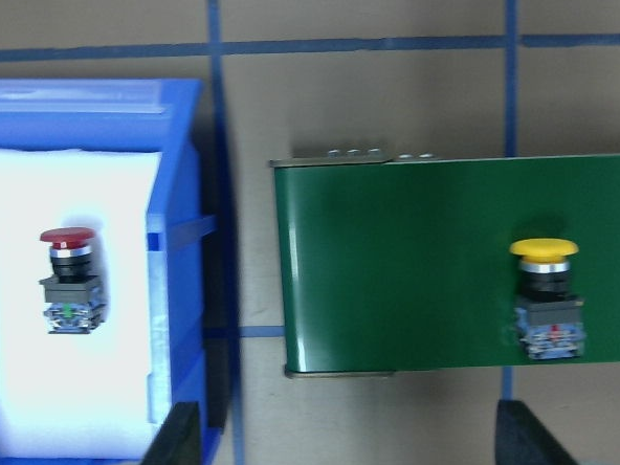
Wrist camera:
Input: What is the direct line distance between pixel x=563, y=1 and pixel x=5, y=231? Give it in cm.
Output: 49.2 centimeters
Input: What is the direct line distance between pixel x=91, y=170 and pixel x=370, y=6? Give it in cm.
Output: 26.0 centimeters
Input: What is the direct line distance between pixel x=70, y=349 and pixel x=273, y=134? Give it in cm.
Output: 24.8 centimeters
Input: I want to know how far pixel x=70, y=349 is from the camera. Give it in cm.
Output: 40.9 centimeters
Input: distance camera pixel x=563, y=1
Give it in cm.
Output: 38.8 centimeters
